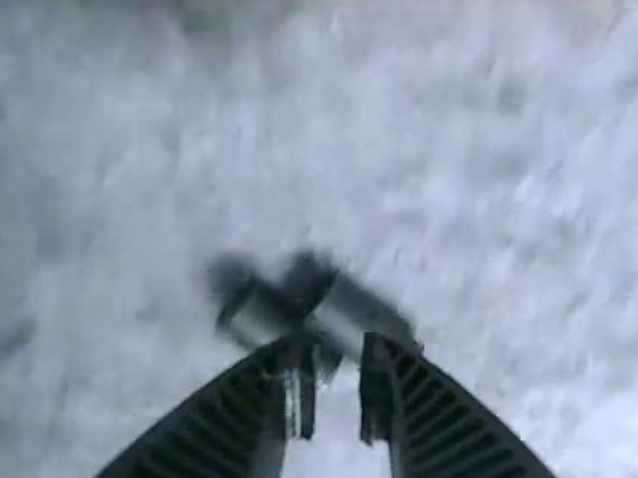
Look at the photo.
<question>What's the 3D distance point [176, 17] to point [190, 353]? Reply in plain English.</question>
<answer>As the crow flies, point [176, 17] to point [190, 353] is 97 mm.</answer>
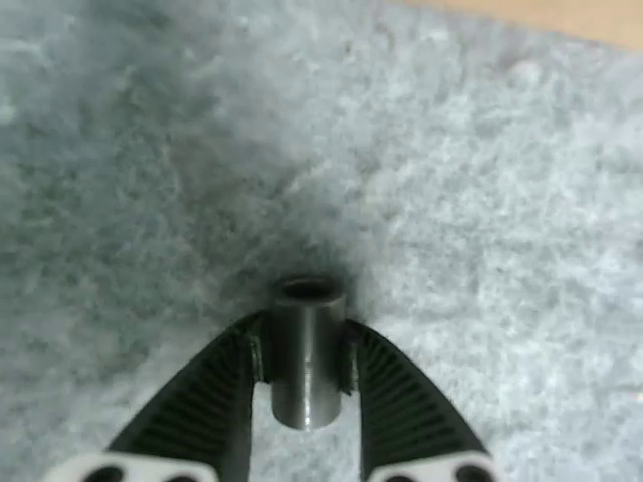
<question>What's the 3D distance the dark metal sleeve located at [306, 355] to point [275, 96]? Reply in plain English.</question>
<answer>As the crow flies, the dark metal sleeve located at [306, 355] to point [275, 96] is 65 mm.</answer>
